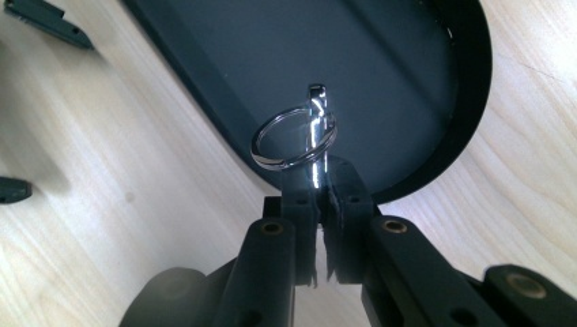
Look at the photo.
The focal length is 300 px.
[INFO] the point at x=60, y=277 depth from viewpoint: 18.3 cm
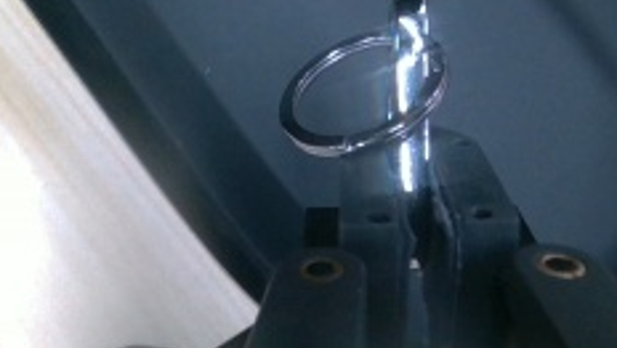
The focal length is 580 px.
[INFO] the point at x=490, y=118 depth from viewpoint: 15.8 cm
